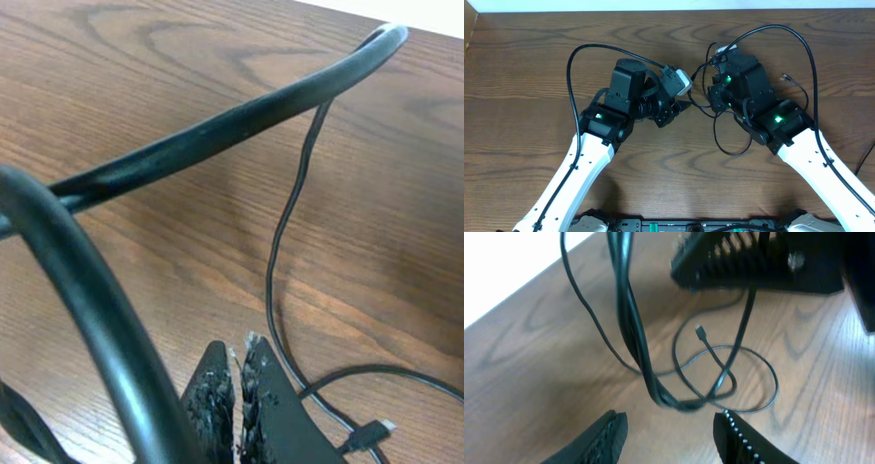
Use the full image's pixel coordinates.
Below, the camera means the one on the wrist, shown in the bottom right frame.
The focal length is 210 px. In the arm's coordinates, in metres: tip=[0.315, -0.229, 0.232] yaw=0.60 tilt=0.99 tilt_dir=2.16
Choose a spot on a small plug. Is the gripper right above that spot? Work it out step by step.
Small plug: pixel (700, 331)
Spot straight below the gripper: (667, 456)
Gap right in the image ≈ 0.061 m
Gap up in the image ≈ 0.216 m
Image right, in the arm's axes = (cos(yaw), sin(yaw)) = (cos(0.60), sin(0.60)) = (0.825, 0.565)
Image up, in the arm's axes = (-sin(yaw), cos(yaw)) = (-0.565, 0.825)
Move = gap right × image right + gap up × image up = 0.061 × (0.825, 0.565) + 0.216 × (-0.565, 0.825) = (-0.072, 0.213) m
Target = tip + move = (0.315, -0.229) + (-0.072, 0.213) = (0.243, -0.016) m
Length of the move = √((-0.072)² + 0.213²) = 0.225 m
Lined up (within 0.02 m)? 0.225 ≥ 0.02, so no
